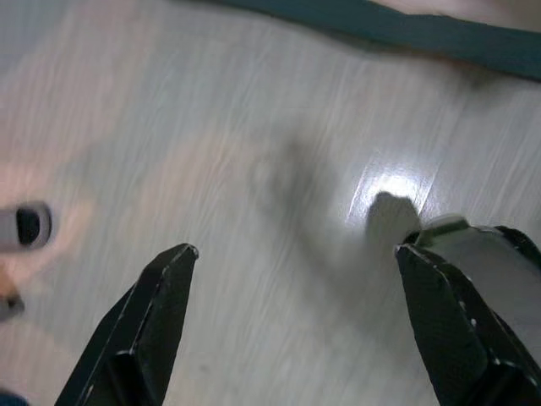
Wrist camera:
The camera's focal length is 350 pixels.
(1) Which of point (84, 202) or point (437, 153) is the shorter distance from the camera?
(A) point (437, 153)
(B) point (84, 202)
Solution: A
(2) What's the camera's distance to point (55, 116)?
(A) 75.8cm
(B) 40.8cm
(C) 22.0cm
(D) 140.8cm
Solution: A
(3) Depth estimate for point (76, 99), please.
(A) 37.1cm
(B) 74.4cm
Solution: B
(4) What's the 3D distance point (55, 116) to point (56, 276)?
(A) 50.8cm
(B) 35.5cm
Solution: B
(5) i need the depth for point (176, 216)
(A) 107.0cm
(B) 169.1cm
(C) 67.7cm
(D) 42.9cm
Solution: C
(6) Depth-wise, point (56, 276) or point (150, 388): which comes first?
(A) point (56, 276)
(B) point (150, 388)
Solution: B
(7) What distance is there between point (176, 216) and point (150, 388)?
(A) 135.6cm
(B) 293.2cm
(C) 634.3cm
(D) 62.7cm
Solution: D
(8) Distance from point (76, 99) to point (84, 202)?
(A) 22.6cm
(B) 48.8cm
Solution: A
